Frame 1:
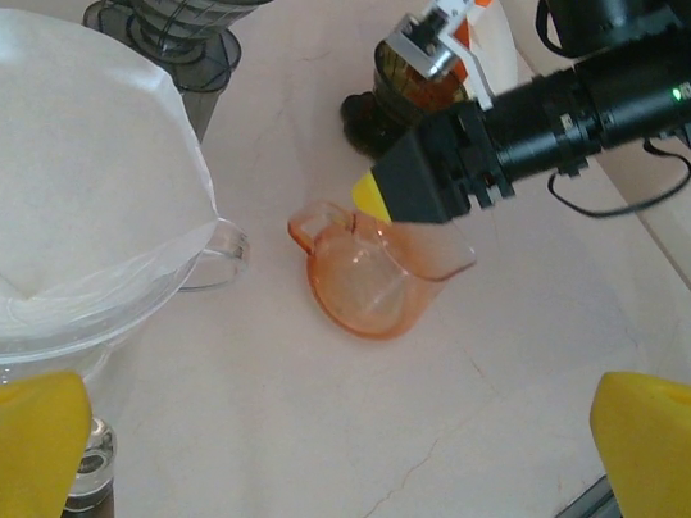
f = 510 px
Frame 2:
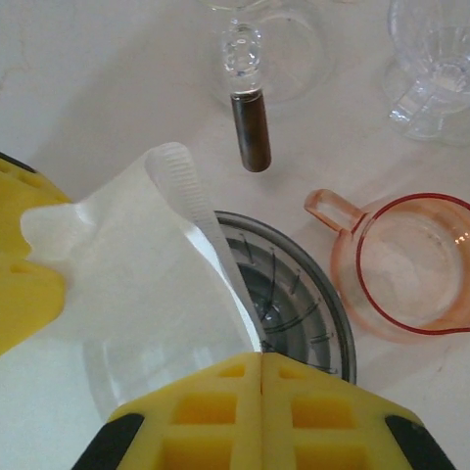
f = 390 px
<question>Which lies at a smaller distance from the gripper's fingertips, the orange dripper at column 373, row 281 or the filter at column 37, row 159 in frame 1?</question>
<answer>The filter.</answer>
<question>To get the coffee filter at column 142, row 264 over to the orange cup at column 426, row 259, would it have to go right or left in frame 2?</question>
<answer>Right.</answer>
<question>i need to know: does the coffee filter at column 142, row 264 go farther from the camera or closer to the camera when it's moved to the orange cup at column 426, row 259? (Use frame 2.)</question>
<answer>Farther.</answer>
